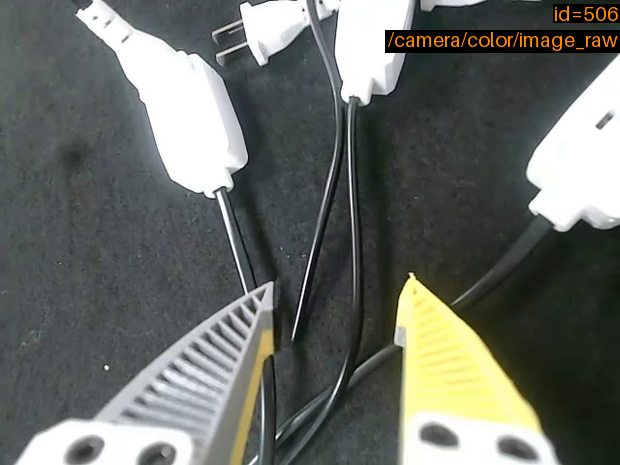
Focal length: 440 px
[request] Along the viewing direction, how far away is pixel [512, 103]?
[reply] approx. 141 millimeters
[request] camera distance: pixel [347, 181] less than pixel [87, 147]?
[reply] yes
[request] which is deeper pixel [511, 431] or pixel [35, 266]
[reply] pixel [35, 266]
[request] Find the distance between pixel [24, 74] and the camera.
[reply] approx. 253 millimeters
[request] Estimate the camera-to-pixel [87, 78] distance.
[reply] approx. 229 millimeters
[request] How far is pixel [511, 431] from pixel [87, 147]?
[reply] approx. 219 millimeters
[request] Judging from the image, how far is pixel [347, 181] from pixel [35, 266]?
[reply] approx. 167 millimeters
